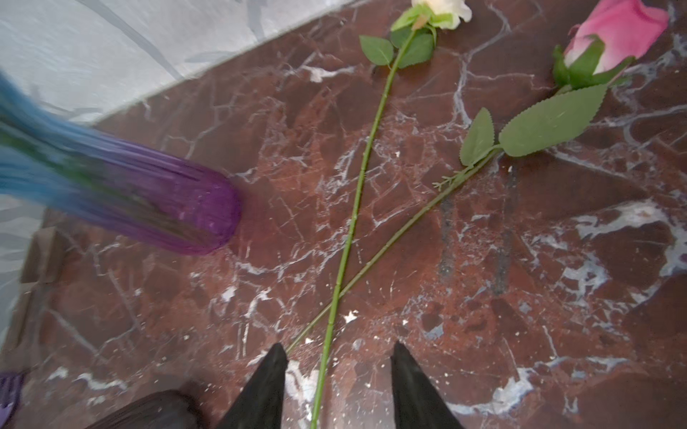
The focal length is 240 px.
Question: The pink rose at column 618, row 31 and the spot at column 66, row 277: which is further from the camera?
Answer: I'd go with the spot at column 66, row 277.

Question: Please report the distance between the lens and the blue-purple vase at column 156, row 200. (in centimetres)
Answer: 23.7 centimetres, roughly.

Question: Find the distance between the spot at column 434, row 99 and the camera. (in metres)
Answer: Roughly 0.263 metres.

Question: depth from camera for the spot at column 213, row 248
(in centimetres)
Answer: About 31.3 centimetres from the camera.

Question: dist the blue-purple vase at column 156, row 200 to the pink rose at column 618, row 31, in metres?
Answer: It comes to 0.400 metres.

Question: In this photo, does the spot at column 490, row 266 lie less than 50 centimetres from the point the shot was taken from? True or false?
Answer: True.

